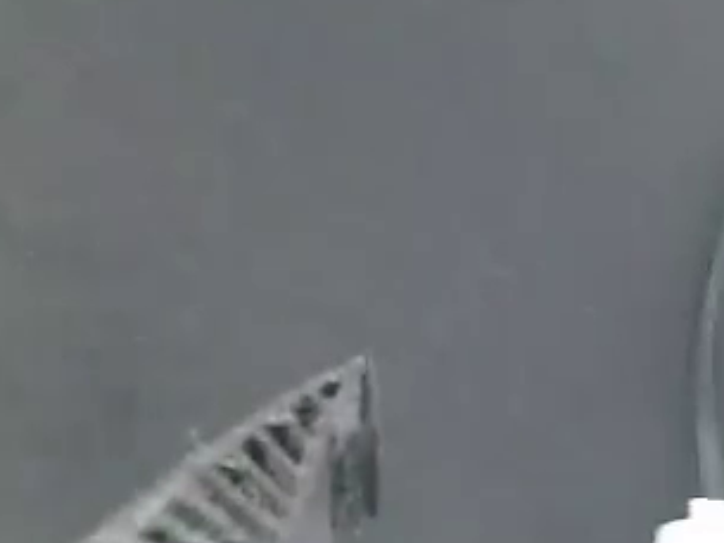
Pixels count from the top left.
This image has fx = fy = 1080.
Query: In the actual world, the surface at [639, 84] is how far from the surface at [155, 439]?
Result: around 18.5 centimetres
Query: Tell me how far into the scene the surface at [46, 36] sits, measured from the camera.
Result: around 32.3 centimetres
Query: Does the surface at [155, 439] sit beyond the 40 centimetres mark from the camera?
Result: no
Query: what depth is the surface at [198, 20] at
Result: around 32.9 centimetres
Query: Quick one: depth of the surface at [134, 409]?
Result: around 30.4 centimetres
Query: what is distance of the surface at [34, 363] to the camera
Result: around 30.5 centimetres
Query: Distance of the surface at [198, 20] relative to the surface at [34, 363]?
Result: around 11.1 centimetres
